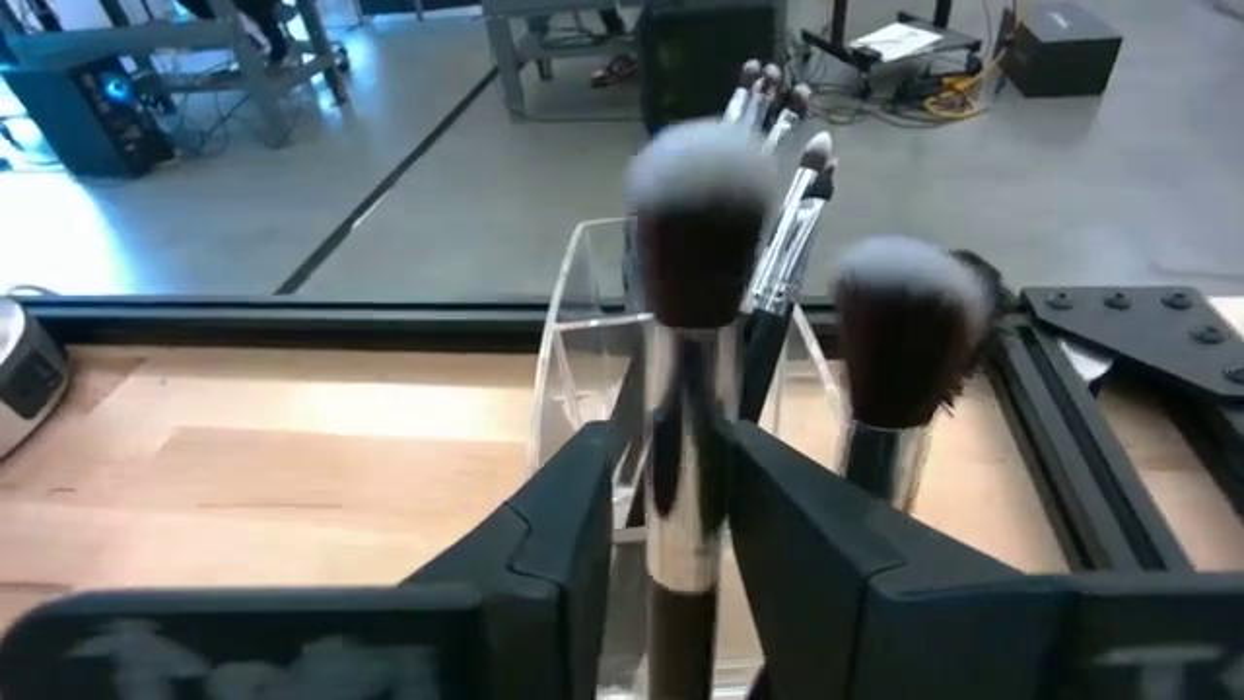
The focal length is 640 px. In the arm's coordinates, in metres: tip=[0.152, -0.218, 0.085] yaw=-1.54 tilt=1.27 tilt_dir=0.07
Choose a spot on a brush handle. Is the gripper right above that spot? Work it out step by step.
Brush handle: at (681, 467)
Spot straight below the gripper: (679, 451)
Offset right in the image ~ 0.001 m
Offset up in the image ~ -0.014 m
Image right, in the arm's axes = (cos(yaw), sin(yaw)) = (cos(-1.54), sin(-1.54)) = (0.031, -1.000)
Image up, in the arm's axes = (-sin(yaw), cos(yaw)) = (1.000, 0.031)
Move = offset right * image right + offset up * image up = 0.001 * (0.031, -1.000) + (-0.014) * (1.000, 0.031) = (-0.014, -0.001) m
New position = tip + move = (0.152, -0.218) + (-0.014, -0.001) = (0.138, -0.219) m
Distance to move = sqrt((-0.014)**2 + (-0.001)**2) = 0.014 m
Lined up (within 0.02 m)? 0.014 < 0.02, so yes
